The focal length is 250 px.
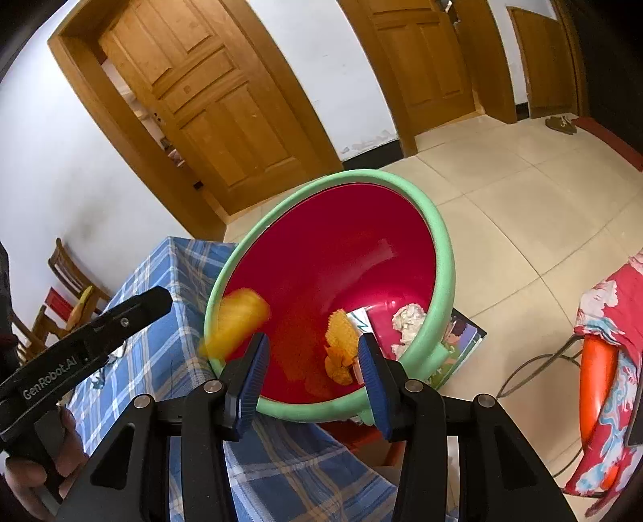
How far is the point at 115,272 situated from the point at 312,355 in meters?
1.859

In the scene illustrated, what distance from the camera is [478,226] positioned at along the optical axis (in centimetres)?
75.9

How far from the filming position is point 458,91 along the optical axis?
3.835ft

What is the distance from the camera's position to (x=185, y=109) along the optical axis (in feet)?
3.584

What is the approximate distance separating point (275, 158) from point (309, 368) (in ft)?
4.457

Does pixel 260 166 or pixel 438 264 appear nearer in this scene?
pixel 438 264

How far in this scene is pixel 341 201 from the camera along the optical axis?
0.278 m

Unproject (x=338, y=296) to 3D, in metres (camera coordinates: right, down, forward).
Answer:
(0.036, 0.036, 0.405)

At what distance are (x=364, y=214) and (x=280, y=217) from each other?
0.331ft

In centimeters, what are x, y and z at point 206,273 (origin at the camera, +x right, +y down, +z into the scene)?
(-22.0, -0.3, 46.6)

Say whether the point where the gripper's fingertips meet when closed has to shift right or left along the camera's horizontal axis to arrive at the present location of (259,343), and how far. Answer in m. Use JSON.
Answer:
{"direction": "left", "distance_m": 0.026}

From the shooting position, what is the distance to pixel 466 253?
726 millimetres

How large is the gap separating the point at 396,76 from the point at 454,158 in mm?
621

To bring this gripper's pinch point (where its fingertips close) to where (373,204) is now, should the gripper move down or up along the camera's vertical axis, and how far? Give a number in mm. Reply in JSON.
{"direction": "up", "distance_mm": 112}

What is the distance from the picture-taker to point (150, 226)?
127.9cm

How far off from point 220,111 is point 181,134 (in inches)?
12.53

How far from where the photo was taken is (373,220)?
0.281m

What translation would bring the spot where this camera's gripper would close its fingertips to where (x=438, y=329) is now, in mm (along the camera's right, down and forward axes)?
(77, -2, 12)

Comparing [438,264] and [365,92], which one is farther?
[365,92]

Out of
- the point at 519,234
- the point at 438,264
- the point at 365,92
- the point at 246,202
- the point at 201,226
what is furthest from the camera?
the point at 246,202

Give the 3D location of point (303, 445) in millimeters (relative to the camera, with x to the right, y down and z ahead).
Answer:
(-11, 153, 184)

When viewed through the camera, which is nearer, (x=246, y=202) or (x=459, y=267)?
(x=459, y=267)

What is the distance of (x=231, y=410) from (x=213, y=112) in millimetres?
1570

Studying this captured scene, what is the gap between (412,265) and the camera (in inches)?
12.47

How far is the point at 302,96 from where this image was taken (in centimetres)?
93.5

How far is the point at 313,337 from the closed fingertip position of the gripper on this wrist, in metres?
0.278

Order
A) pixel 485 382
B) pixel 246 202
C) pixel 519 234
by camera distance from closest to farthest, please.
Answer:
pixel 485 382 < pixel 519 234 < pixel 246 202
